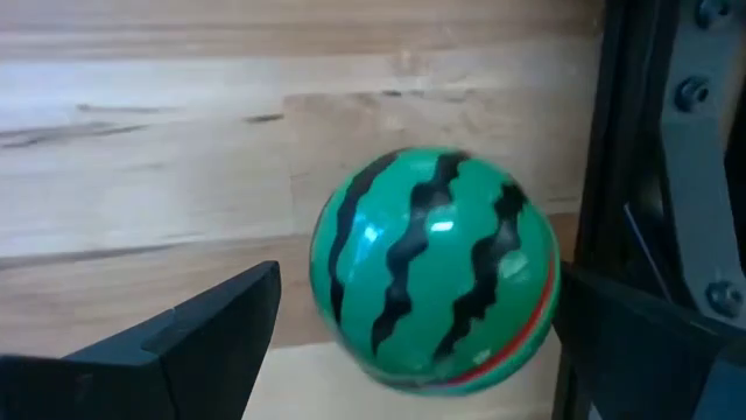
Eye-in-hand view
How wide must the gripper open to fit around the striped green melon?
2.0 in
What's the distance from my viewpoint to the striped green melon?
2.9 in
